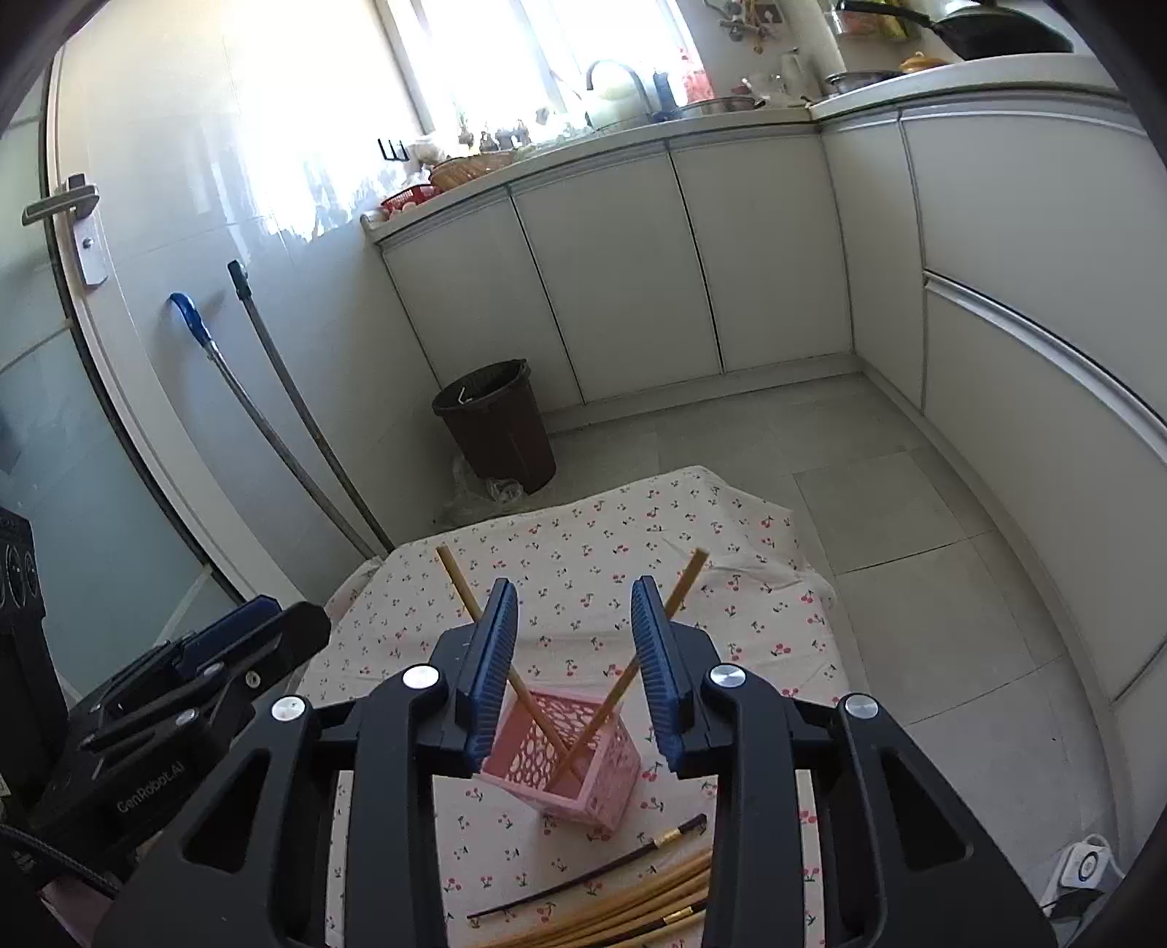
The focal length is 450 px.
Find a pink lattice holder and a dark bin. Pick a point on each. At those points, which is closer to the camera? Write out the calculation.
Pink lattice holder: pixel (520, 765), depth ≈ 26.2 cm
Dark bin: pixel (488, 409), depth ≈ 99.3 cm
Depths: 26.2 < 99.3
Closer to the camera: pink lattice holder
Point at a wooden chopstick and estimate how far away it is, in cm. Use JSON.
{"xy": [686, 580], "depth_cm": 22.2}
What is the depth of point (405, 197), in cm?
102.6
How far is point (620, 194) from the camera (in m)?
0.92
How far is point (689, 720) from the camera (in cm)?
6.8
